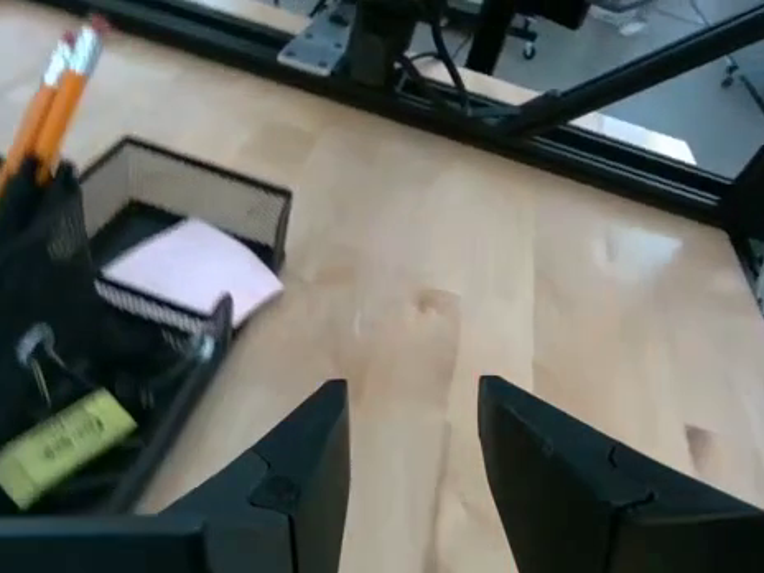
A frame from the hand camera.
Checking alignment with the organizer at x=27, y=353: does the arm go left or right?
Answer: left
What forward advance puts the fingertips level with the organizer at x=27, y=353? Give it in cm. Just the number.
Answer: 8.0
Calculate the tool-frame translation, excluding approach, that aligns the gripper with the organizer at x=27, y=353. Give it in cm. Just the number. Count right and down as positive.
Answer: -13.3, 2.9
